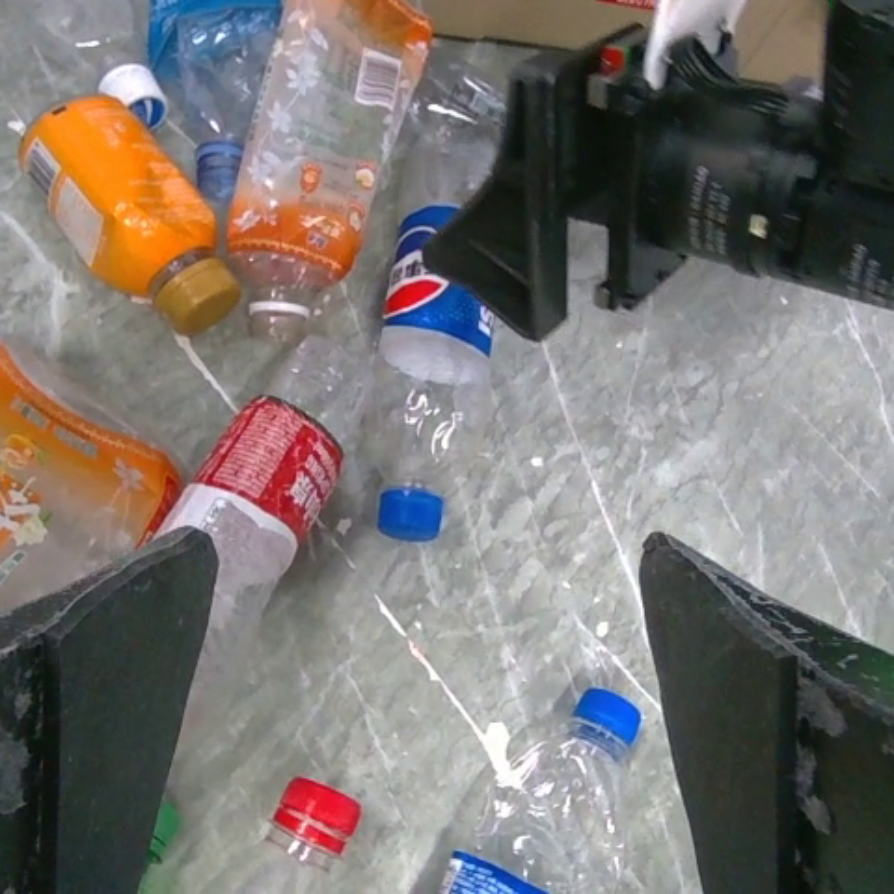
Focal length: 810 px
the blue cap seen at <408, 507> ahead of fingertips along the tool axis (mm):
135
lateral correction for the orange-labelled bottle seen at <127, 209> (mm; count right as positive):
-151
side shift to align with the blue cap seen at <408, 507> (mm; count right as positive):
-18
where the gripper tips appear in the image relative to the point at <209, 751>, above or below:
above
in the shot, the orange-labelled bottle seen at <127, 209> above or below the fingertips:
above
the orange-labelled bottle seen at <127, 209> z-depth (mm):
375
